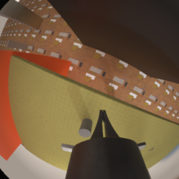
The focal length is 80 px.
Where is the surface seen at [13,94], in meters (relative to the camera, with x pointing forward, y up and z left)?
(0.231, -0.021, 0.336)

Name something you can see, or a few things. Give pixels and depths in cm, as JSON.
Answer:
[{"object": "cylinder", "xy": [85, 127], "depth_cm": 16.1}]

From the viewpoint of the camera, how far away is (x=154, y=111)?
1068 mm

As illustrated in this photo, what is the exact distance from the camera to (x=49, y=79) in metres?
0.186

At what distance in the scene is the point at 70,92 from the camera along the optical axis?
18.6 cm

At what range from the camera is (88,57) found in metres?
1.027

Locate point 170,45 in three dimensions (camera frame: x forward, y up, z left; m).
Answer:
(0.164, 0.191, -0.336)

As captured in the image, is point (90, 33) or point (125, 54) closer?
point (90, 33)

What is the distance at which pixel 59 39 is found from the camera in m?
1.009

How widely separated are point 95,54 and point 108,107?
97.4 centimetres

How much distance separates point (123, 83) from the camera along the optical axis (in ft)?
3.420

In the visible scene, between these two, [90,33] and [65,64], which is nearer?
[90,33]

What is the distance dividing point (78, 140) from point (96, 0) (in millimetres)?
498

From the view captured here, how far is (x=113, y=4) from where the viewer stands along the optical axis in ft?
0.485

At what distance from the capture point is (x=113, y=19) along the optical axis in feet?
0.786

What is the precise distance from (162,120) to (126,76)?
3.067 feet

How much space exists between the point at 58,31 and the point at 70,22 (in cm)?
83.3

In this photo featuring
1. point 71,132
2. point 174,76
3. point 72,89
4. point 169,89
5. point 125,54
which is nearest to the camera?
point 72,89
